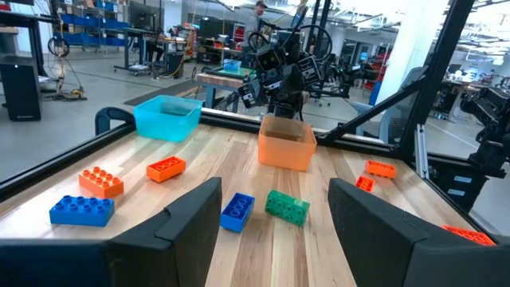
sideways offset of the green block at (288, 206) from fingertips (metres)	right 0.04
the blue block at (237, 211) L/R	left
